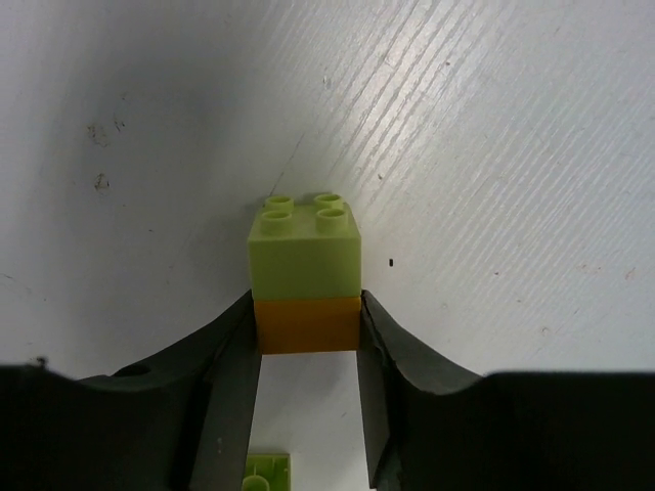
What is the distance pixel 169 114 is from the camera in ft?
0.406

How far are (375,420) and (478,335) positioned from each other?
9.6cm

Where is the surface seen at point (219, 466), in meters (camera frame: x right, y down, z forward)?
(-0.022, 0.044, 0.082)

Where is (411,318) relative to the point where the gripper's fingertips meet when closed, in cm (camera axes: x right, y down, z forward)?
(4.0, 1.0, 1.2)

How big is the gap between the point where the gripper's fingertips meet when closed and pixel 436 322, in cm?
5.4

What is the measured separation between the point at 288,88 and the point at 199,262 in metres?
0.067

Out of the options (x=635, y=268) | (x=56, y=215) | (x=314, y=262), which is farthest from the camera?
(x=635, y=268)

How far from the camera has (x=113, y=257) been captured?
140mm

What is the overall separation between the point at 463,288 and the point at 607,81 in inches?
3.37

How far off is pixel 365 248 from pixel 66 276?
4.25 inches

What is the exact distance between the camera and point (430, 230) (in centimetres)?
14.7

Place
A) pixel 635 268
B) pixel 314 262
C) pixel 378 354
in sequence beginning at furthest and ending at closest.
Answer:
pixel 635 268
pixel 314 262
pixel 378 354

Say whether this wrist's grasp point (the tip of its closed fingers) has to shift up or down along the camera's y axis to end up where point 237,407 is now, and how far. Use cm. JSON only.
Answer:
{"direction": "down", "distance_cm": 2.2}

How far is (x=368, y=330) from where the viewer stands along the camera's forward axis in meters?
0.103

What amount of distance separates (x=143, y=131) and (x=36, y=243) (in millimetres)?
56

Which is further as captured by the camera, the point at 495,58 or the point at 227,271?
the point at 227,271

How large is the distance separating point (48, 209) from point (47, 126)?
0.027 metres

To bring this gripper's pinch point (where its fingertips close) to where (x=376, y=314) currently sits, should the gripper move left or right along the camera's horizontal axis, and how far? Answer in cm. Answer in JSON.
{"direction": "right", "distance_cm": 2.0}

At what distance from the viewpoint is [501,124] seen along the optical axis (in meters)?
0.134

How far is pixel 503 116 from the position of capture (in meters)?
0.133

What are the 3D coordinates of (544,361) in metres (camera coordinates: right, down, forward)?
(0.096, 0.049, 0.176)

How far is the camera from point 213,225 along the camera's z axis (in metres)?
0.139

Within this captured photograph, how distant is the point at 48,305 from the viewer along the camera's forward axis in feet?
0.476

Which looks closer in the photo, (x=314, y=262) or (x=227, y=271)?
(x=314, y=262)

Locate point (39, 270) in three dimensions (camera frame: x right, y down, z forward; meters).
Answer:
(-0.102, 0.007, 0.140)

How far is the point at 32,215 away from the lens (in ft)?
0.433

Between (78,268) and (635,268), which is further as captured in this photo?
(635,268)
